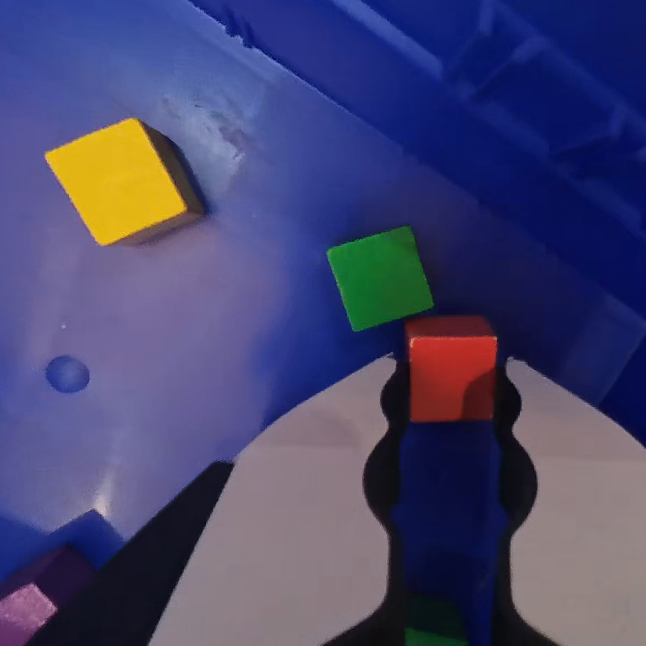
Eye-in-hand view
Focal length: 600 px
Question: Would you say the spot at (x=555, y=594) lies more than 3 centimetres from where the camera is?
Answer: yes

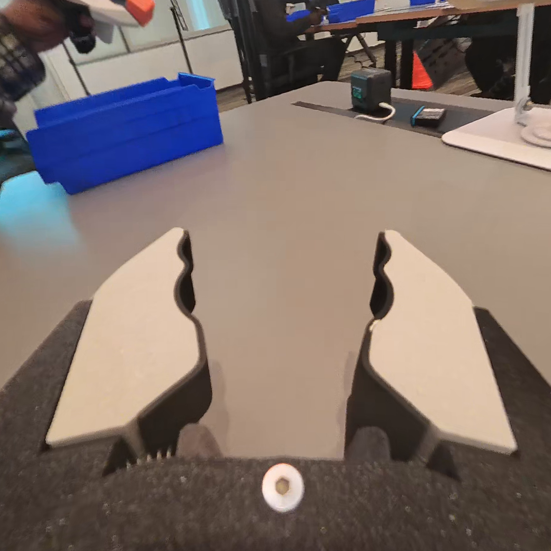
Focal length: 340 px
Question: Would you say the spot at (x=220, y=157) lies more than 35 centimetres from where the camera is?
Answer: yes

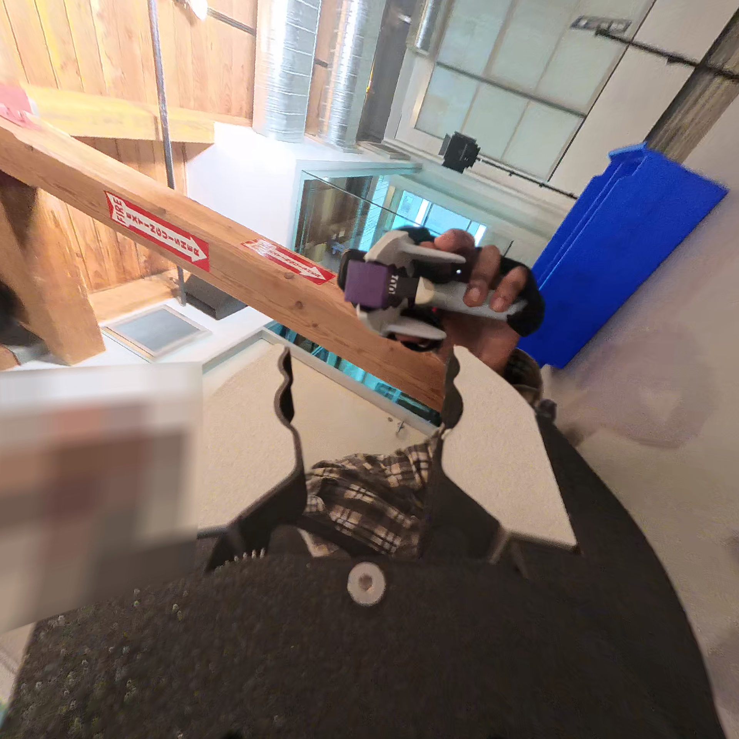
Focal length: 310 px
Question: Would you say the spot at (x=391, y=478) lies more than 20 centimetres from where the camera is?
Answer: yes

